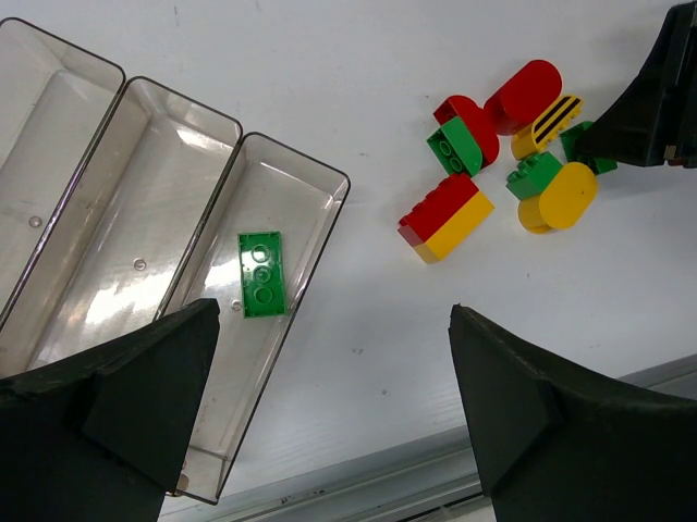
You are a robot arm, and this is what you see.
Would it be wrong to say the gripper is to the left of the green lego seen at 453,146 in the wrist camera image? No
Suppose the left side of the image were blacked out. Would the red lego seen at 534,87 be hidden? No
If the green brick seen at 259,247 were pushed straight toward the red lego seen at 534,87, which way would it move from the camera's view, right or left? Right
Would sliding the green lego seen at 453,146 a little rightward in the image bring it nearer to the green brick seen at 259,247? No
